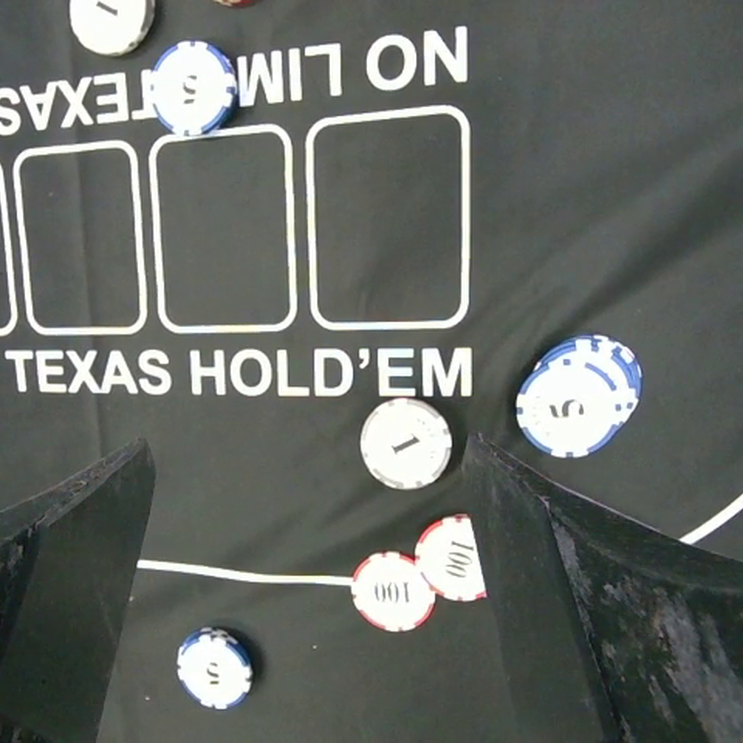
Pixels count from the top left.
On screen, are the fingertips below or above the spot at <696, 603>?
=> The fingertips appear above the spot at <696, 603> in the photo.
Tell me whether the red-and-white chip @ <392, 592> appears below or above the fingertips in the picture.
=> In the picture, the red-and-white chip @ <392, 592> is below the fingertips.
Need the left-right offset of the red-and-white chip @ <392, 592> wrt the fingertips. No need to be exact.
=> Should be 3 cm right.
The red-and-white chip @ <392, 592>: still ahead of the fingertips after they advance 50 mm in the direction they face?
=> No.
